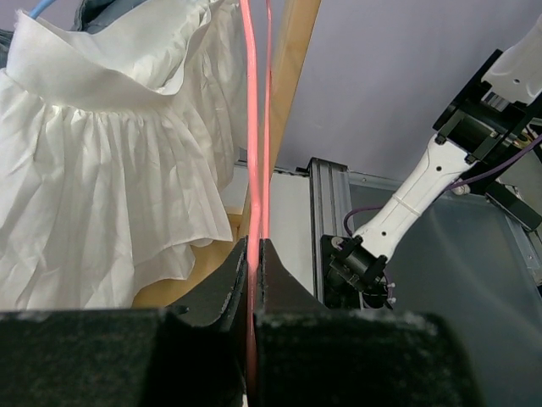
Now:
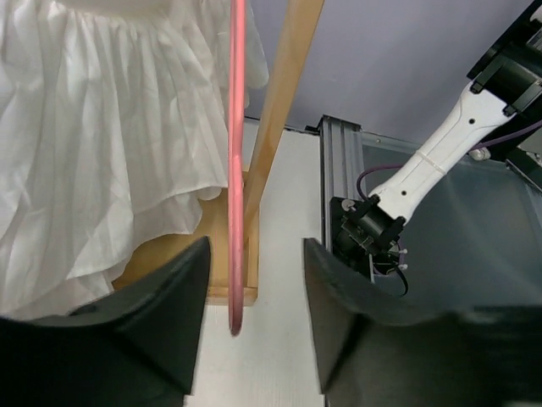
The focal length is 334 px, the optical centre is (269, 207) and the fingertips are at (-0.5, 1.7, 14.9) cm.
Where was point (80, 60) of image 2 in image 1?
[95, 150]
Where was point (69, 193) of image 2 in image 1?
[79, 254]
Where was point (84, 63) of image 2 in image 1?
[97, 151]
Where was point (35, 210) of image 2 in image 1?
[50, 271]
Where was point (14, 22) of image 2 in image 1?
[46, 130]
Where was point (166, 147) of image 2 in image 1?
[165, 207]
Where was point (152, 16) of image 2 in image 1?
[157, 106]
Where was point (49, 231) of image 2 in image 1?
[60, 286]
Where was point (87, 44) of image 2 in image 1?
[101, 137]
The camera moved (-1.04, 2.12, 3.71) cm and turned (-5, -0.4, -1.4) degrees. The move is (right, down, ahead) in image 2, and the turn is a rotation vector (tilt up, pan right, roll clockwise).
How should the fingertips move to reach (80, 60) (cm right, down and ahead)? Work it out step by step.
Same point in image 1: (95, 150)
Lens distortion: small
Corrected for the turn = (95, 150) rotated by (5, 0.4, 1.4) degrees = (96, 115)
Parallax in y = 115 - 60 = 55 px
Pixels from centre = 115 - 207 = -92 px
Depth = (focal length * move down - pixels from centre * move ahead) / parallax = (334 * 2.12 - (-92) * 3.71) / 55 = (708.08 - (-341.32)) / 55 = 1049.4 / 55 = 19.1 cm
Right of the camera = (x - centre x) * depth / focal length = (80 - 269) * 19.1 / 334 = -10.8 cm
Down from the camera = (y - centre y) * depth / focal length = (60 - 207) * 19.1 / 334 = -8.4 cm
Offset = (right, down, depth) - fingertips = (-10.8, -8.4, 19.1) - (-0.5, 1.7, 14.9) = (-10.3, -10.1, 4.2) cm
Would the fingertips close on that exact spot? no
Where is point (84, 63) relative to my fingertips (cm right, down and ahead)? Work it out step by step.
Same point in image 1: (97, 151)
Lens distortion: small
Corrected for the turn = (97, 151) rotated by (5, 0.4, 1.4) degrees = (98, 117)
Parallax in y = 117 - 63 = 54 px
Pixels from centre = 117 - 207 = -90 px
Depth = (focal length * move down - pixels from centre * move ahead) / parallax = (334 * 2.12 - (-90) * 3.71) / 54 = (708.08 - (-333.9)) / 54 = 1041.98 / 54 = 19.3 cm
Right of the camera: about -10.9 cm
Down from the camera: about -8.4 cm
Offset = (right, down, depth) - fingertips = (-10.9, -8.4, 19.3) - (-0.5, 1.7, 14.9) = (-10.4, -10.1, 4.4) cm
Would the fingertips close on that exact spot? no
